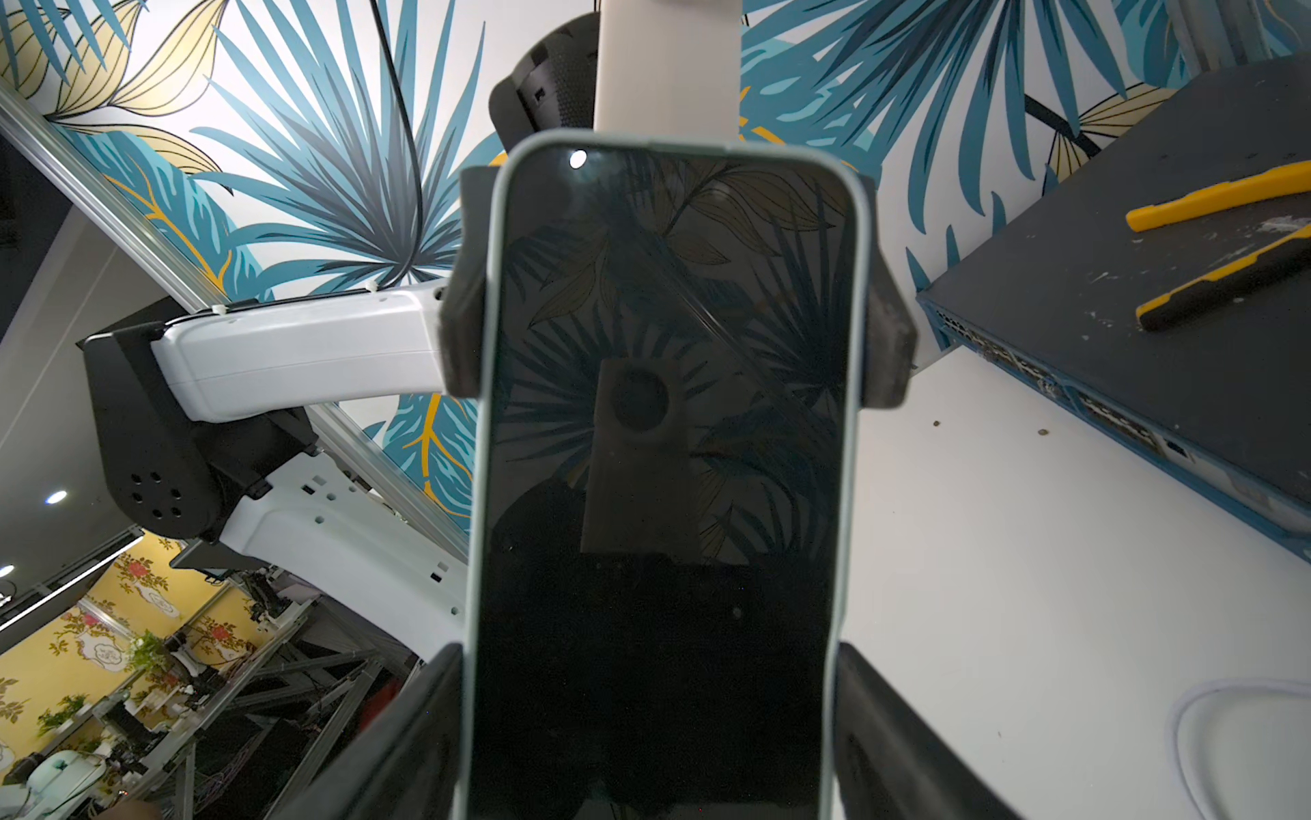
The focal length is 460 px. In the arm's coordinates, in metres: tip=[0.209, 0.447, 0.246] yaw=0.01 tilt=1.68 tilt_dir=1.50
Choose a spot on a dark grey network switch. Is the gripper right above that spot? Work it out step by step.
Dark grey network switch: pixel (1135, 320)
Going straight down, the gripper lands at: (648, 667)
Error right in the picture: about 0.272 m
Error up in the picture: about 0.232 m
Picture right, in the arm's axes = (cos(yaw), sin(yaw)) = (cos(0.01), sin(0.01)) = (1.000, 0.010)
Picture up, in the arm's axes = (-sin(yaw), cos(yaw)) = (-0.010, 1.000)
Move = error right * picture right + error up * picture up = 0.272 * (1.000, 0.010) + 0.232 * (-0.010, 1.000) = (0.270, 0.235) m
New position = tip + move = (0.209, 0.447) + (0.270, 0.235) = (0.479, 0.682) m
Length of the move = sqrt(0.270^2 + 0.235^2) = 0.358 m
Lined up (within 0.02 m)? 0.358 >= 0.02, so no
